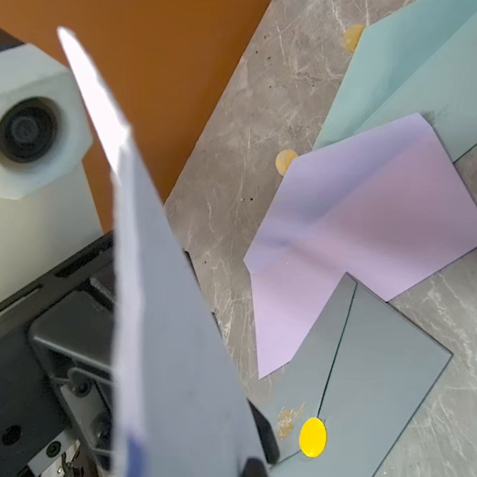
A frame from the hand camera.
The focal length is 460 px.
The purple envelope seen at [362, 220] — real length? Roughly is fine. Use a full sentence.
Tip to tip, the purple envelope seen at [362, 220] measures about 9 in.
closer to camera: the purple envelope seen at [362, 220] or the grey envelope seen at [369, 382]? Use a full sentence.
In the comparison between the purple envelope seen at [362, 220] and the grey envelope seen at [369, 382], the closer to the camera is the grey envelope.
Measure the straight-line distance from the grey envelope seen at [369, 382] to the teal envelope seen at [470, 45]. Roughly is fine. Use a full sentence.
Measured point to point, the grey envelope seen at [369, 382] and the teal envelope seen at [470, 45] are 11 in apart.
